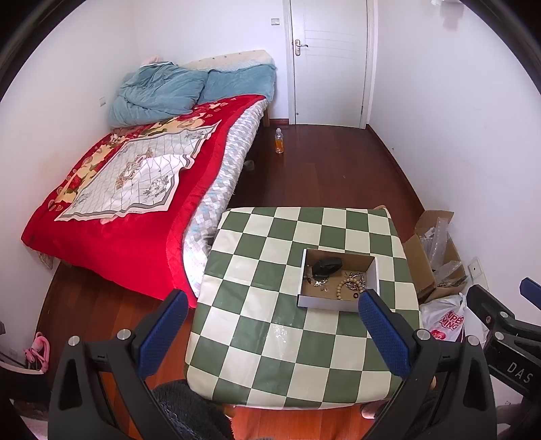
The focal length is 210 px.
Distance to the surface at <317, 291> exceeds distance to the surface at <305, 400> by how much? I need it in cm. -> 16.1
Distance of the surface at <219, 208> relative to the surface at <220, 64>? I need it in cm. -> 181.4
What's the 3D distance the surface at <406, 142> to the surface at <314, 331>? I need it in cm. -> 155.6
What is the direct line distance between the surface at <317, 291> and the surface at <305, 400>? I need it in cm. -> 25.5
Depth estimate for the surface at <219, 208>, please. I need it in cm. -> 69.7
